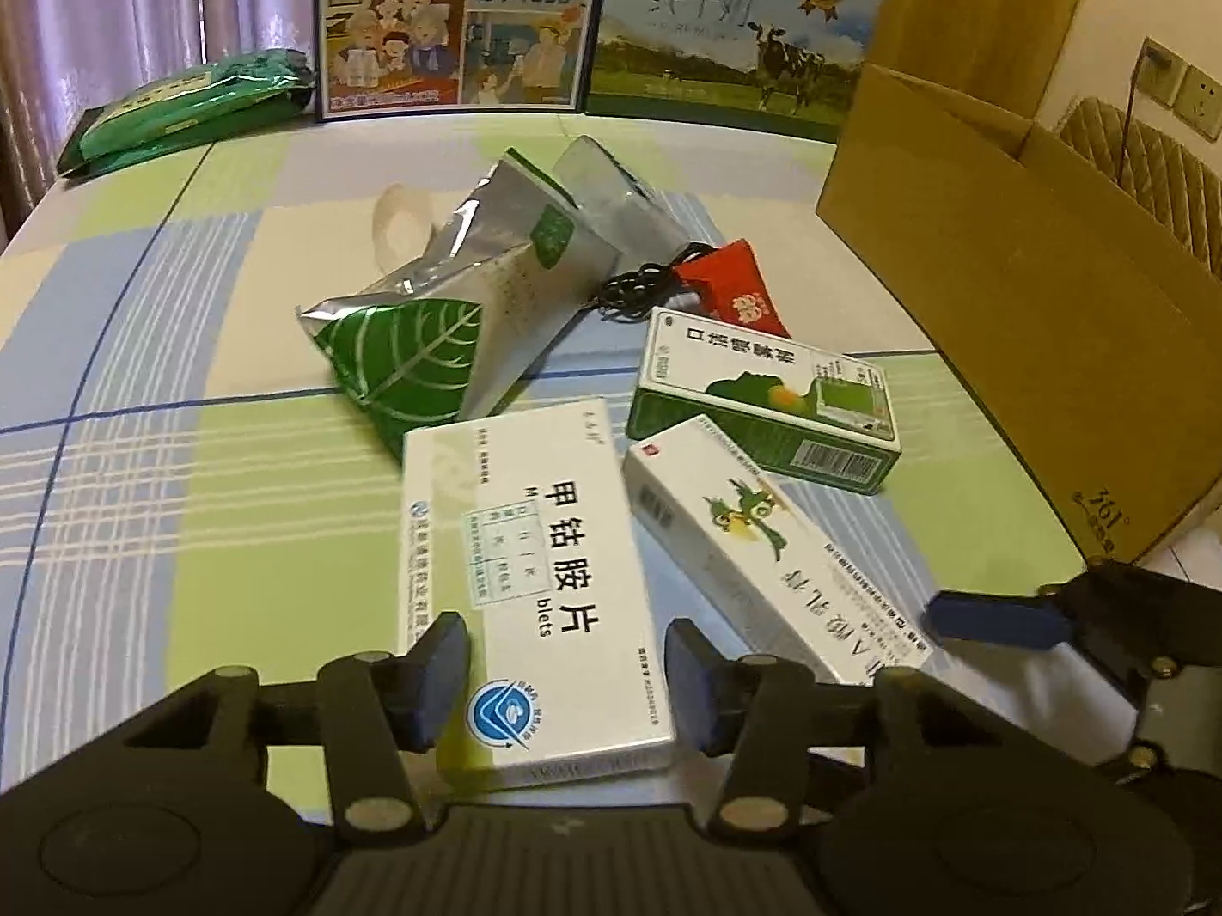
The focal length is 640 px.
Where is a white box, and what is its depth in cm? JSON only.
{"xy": [789, 591], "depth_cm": 19.4}
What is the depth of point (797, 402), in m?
0.25
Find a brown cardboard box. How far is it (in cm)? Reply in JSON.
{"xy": [1114, 362], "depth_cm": 22.0}
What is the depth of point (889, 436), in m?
0.24
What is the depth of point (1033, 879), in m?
0.04
